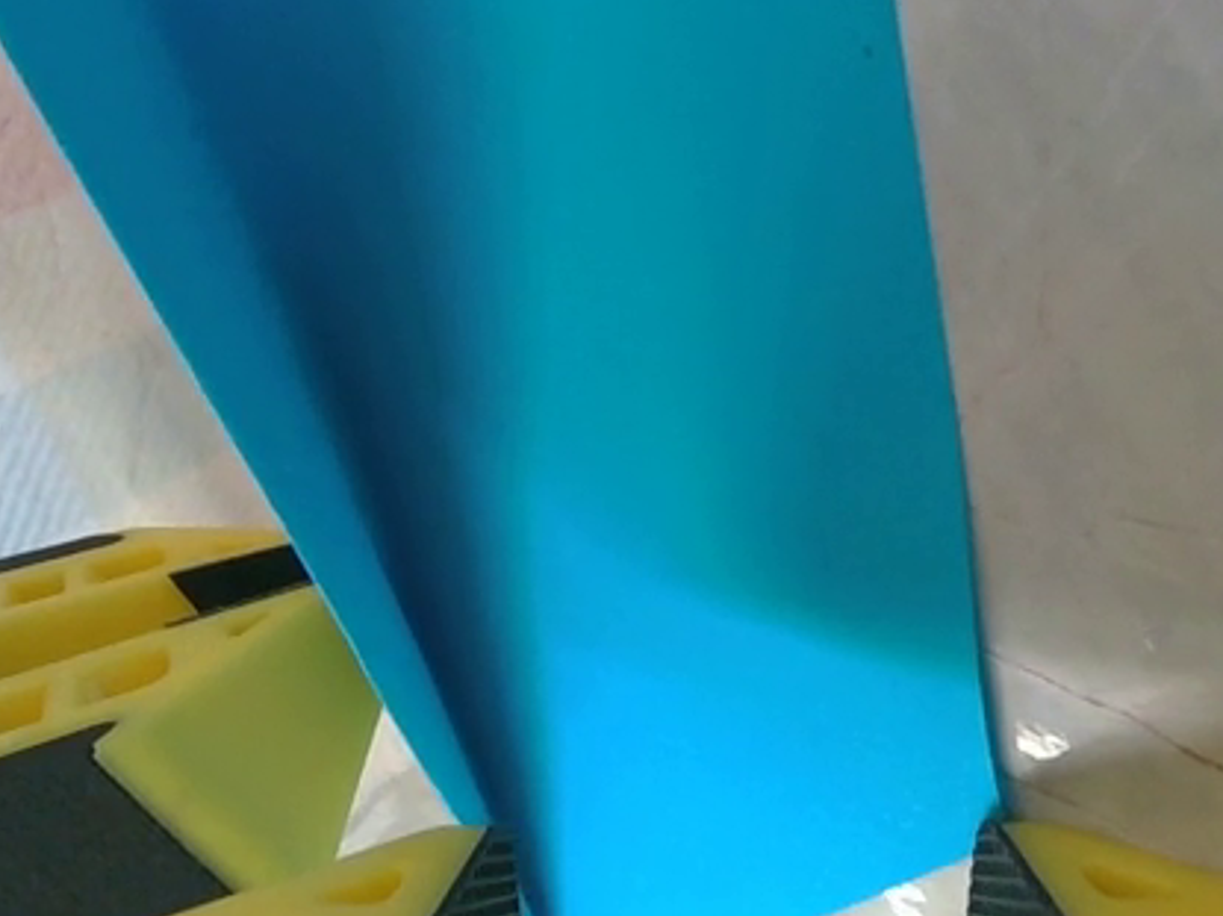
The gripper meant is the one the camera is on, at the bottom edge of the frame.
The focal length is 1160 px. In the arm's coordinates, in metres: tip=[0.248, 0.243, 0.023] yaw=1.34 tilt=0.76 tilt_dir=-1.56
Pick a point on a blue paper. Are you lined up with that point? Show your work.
Blue paper: pixel (458, 66)
Spot straight below the gripper: (852, 773)
Gap right in the picture ≈ -0.039 m
Gap up in the picture ≈ 0.055 m
Picture right, in the arm's axes = (cos(yaw), sin(yaw)) = (cos(1.34), sin(1.34)) = (0.229, 0.973)
Picture up, in the arm's axes = (-sin(yaw), cos(yaw)) = (-0.973, 0.229)
Move = gap right · picture right + gap up · picture up = -0.039 · (0.229, 0.973) + 0.055 · (-0.973, 0.229) = (-0.062, -0.025) m
New position = tip + move = (0.248, 0.243) + (-0.062, -0.025) = (0.186, 0.218) m
Distance to move = √((-0.062)² + (-0.025)²) = 0.067 m
Lined up (within 0.02 m)? 0.067 ≥ 0.02, so no
